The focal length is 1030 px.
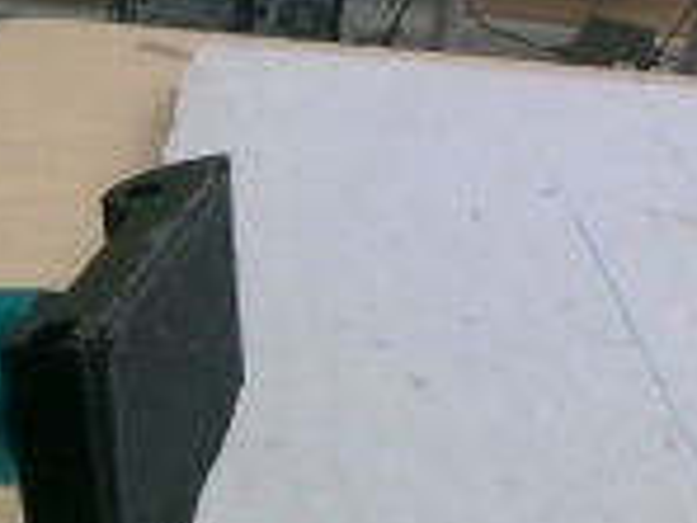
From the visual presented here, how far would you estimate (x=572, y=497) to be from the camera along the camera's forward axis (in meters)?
0.22

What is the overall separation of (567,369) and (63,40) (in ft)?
1.04

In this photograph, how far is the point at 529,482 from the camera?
0.22 meters

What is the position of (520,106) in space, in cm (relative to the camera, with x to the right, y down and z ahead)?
(6.9, -6.2, 40.3)

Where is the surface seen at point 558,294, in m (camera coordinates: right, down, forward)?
(0.059, 0.009, 0.287)

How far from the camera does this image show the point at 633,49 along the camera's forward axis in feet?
7.95

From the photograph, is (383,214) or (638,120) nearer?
(383,214)

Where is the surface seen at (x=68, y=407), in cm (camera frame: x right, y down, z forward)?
(-1.9, 1.0, 7.2)

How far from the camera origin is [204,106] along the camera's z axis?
375mm

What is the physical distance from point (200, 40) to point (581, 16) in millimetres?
2298

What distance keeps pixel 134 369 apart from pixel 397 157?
282mm

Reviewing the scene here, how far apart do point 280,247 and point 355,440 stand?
8.3 centimetres

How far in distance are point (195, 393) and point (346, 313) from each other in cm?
18.0

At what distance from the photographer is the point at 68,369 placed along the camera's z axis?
7.1 cm

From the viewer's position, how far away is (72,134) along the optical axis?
1.301 feet

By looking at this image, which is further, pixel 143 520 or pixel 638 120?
pixel 638 120

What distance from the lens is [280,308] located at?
0.888ft

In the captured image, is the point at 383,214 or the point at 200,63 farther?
the point at 200,63

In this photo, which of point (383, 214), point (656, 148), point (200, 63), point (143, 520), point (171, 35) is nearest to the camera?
point (143, 520)

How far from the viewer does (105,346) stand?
2.86 inches

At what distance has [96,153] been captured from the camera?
38.5 cm

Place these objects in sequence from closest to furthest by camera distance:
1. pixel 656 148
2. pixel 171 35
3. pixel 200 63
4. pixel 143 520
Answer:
pixel 143 520 → pixel 656 148 → pixel 200 63 → pixel 171 35

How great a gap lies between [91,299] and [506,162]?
0.965ft
